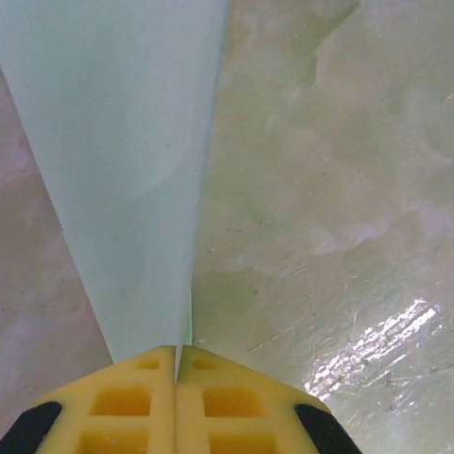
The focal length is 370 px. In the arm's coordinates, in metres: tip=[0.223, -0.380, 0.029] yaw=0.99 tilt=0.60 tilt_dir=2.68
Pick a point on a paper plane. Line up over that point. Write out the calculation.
Paper plane: at (119, 142)
Spot straight below the gripper: (180, 333)
Offset right in the picture ≈ -0.019 m
Offset up in the picture ≈ 0.056 m
Picture right, in the arm's axes = (cos(yaw), sin(yaw)) = (cos(0.99), sin(0.99)) = (0.549, 0.836)
Picture up, in the arm's axes = (-sin(yaw), cos(yaw)) = (-0.836, 0.549)
Move = offset right · picture right + offset up · picture up = -0.019 · (0.549, 0.836) + 0.056 · (-0.836, 0.549) = (-0.057, 0.015) m
New position = tip + move = (0.223, -0.380) + (-0.057, 0.015) = (0.166, -0.365) m
Length of the move = √((-0.057)² + 0.015²) = 0.059 m
Lined up before the move (within 0.02 m)? 0.059 ≥ 0.02, so no
